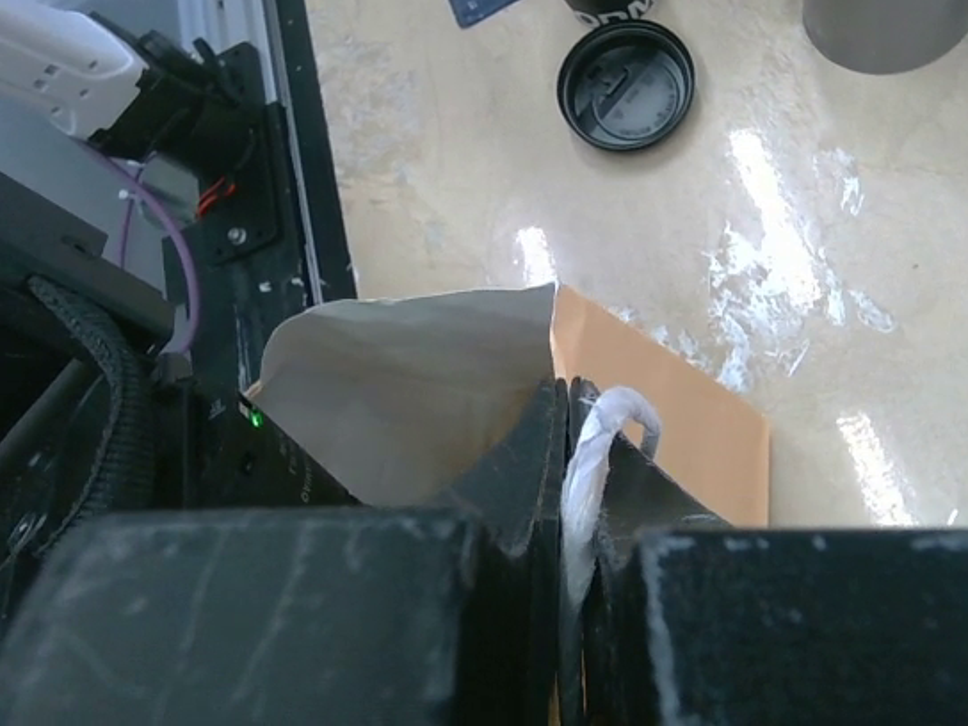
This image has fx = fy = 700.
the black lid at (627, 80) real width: 0.090 meters
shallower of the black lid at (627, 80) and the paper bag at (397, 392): the paper bag
